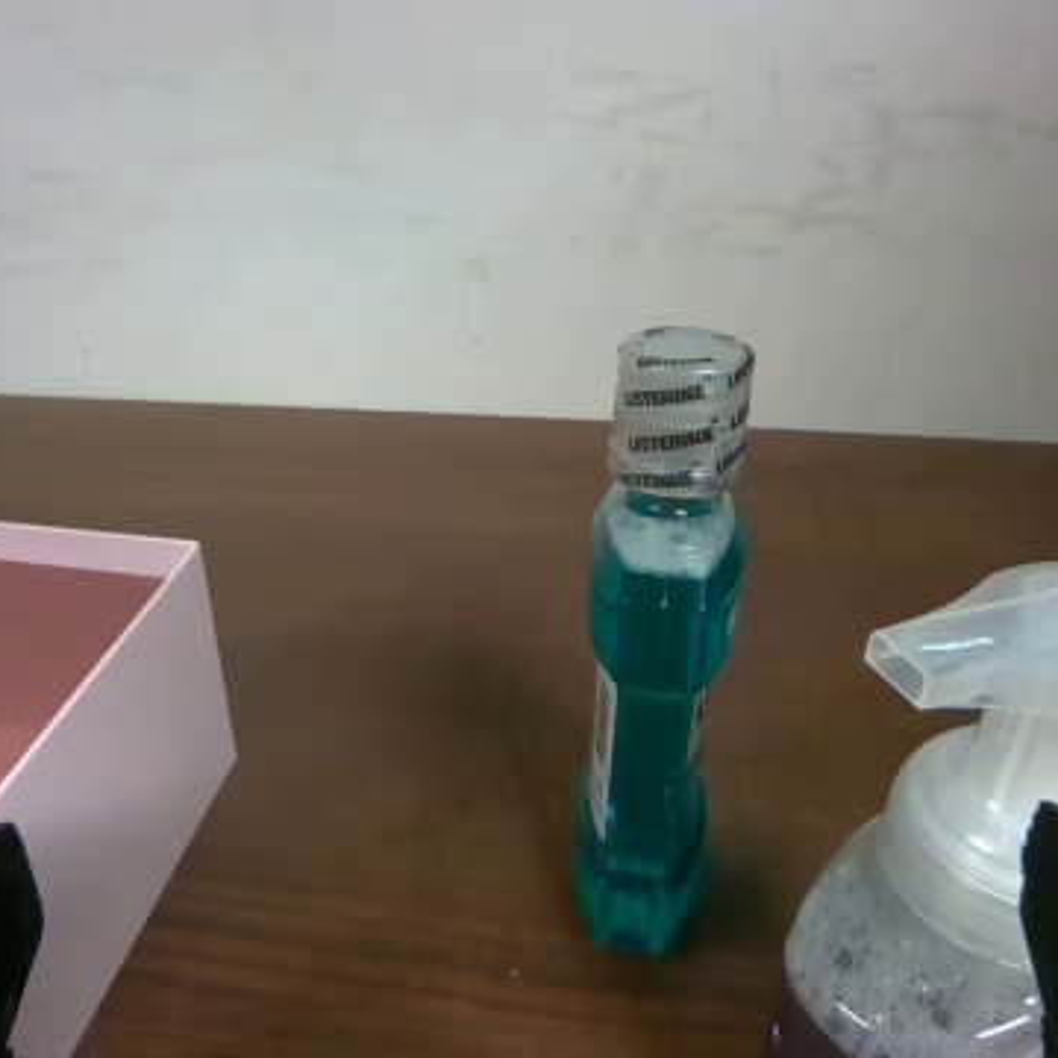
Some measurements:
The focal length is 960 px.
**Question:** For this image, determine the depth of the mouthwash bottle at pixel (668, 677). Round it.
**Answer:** 22 centimetres

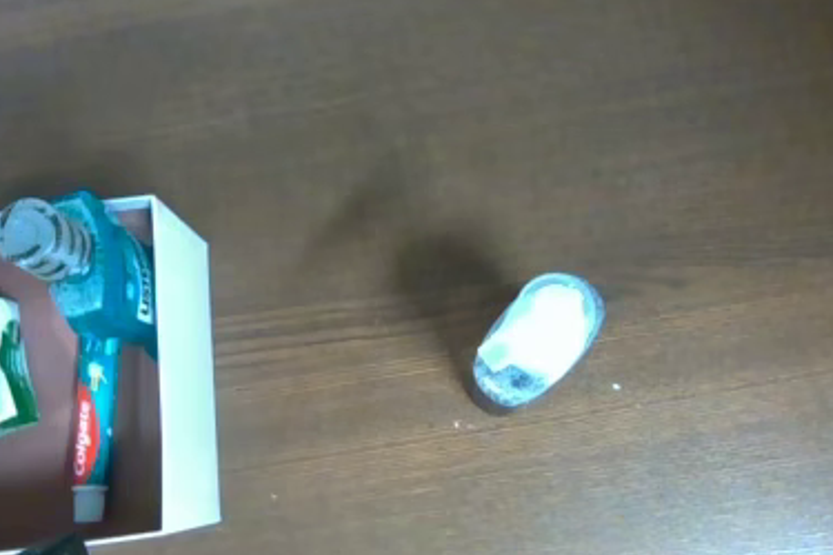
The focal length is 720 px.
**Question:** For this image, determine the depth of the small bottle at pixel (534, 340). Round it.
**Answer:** 33 centimetres

